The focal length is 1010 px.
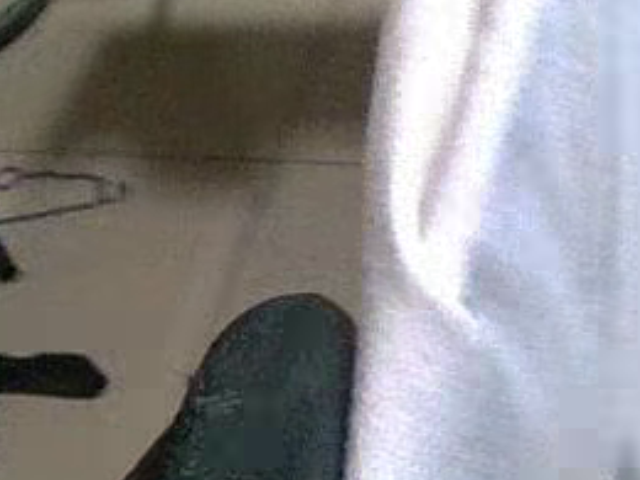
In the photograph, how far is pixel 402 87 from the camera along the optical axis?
111 millimetres

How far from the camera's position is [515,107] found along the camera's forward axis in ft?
0.328

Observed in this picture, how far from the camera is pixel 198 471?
0.225ft

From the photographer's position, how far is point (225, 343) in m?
0.080

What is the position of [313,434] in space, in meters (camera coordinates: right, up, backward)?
(0.000, -0.014, -0.074)

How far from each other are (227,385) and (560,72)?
0.168ft

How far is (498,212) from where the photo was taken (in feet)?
0.306

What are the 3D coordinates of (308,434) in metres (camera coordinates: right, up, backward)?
(-0.001, -0.014, -0.074)

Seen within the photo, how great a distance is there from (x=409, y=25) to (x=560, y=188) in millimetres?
31

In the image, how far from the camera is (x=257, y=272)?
45.50 inches

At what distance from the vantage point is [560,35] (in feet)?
0.347

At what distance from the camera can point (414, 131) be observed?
0.340ft

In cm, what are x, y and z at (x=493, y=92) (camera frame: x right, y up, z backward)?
(1.8, 1.5, -10.0)

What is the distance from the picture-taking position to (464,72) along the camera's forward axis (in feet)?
0.341
